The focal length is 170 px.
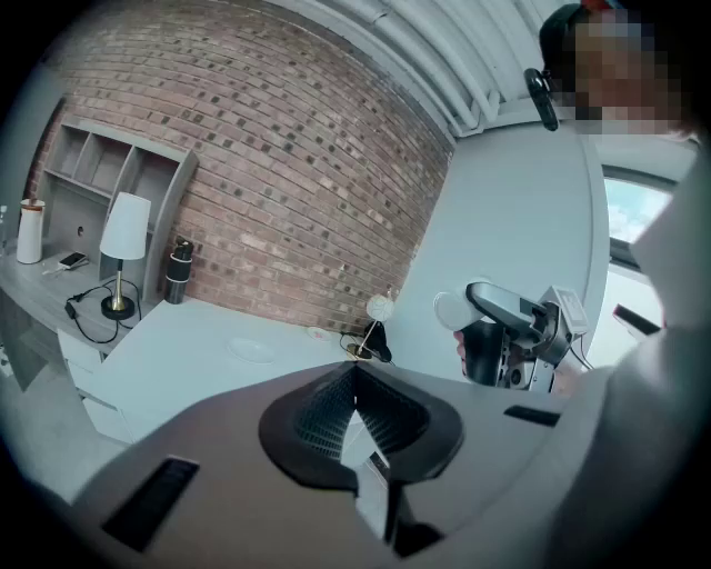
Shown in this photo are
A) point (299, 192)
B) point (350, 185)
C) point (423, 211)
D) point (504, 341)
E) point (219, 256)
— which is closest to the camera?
point (504, 341)

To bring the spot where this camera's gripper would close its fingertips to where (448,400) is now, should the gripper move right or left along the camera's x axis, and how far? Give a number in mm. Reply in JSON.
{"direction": "right", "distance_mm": 34}

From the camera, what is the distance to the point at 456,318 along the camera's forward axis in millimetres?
176

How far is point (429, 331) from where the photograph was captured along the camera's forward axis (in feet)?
3.35

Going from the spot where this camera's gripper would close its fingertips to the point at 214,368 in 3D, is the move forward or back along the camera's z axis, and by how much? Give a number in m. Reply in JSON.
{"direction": "forward", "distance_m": 0.260}

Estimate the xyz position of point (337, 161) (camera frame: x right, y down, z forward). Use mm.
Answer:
(-82, -620, 761)

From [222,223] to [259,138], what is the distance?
42.0cm

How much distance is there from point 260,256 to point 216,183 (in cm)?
38.0

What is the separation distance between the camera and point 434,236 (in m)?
1.17

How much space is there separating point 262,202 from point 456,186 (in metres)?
1.39

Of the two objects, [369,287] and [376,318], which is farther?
[369,287]

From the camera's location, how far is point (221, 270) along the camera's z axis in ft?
2.12

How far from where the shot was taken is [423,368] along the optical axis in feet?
3.17

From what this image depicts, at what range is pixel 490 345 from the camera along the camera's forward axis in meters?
0.18

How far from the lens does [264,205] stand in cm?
66.5

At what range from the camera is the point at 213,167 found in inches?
19.90

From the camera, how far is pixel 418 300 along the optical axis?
3.728 ft

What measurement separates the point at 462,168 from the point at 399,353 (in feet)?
5.23

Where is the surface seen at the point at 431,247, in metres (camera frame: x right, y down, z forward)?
(0.580, -0.252, 1.165)

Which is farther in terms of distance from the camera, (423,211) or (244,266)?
(423,211)

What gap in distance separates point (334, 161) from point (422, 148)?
75.5cm

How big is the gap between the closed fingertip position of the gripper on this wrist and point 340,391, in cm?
2.9

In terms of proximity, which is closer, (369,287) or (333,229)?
(333,229)

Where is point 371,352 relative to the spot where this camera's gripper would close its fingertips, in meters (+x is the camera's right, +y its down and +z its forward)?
(0.096, 0.353, 0.795)

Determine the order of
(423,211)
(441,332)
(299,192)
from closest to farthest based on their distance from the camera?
(299,192), (441,332), (423,211)

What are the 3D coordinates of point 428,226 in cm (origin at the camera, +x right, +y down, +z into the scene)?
(58.9, -43.3, 122.1)

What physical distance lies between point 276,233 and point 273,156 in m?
0.36
